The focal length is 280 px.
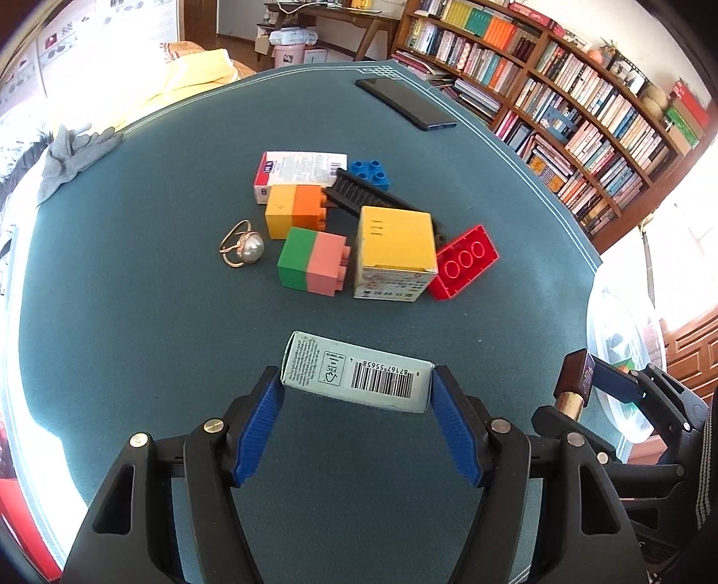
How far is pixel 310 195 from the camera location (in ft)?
0.63

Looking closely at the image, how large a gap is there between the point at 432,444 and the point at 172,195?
30.7cm

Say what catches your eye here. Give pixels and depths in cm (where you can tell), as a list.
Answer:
- green bench [134, 314]: 16.5 cm
- phone [406, 110]: 31.4 cm
- yellow-topped box [395, 245]: 15.7 cm
- pearl ring [242, 245]
- pale blue carton [356, 375]: 10.9 cm
- comb [359, 195]: 19.9 cm

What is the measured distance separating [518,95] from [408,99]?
1177 mm

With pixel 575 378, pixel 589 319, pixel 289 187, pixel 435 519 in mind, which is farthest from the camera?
pixel 589 319

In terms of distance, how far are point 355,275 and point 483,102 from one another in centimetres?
150.9

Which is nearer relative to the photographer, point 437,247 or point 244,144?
point 437,247

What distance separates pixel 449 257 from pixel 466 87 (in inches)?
58.99

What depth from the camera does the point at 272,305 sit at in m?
0.19

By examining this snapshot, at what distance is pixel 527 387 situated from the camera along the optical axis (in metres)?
0.18

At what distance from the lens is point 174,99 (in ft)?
1.28

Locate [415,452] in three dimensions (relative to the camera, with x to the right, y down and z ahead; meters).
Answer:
(0.039, 0.098, 0.156)

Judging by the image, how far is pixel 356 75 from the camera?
370mm

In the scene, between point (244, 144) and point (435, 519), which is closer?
point (435, 519)

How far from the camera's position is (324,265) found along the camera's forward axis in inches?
6.70

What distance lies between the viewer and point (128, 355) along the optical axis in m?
0.15

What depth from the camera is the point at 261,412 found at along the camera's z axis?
8.6 cm

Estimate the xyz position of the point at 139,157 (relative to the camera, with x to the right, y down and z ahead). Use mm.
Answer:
(-268, -179, 230)
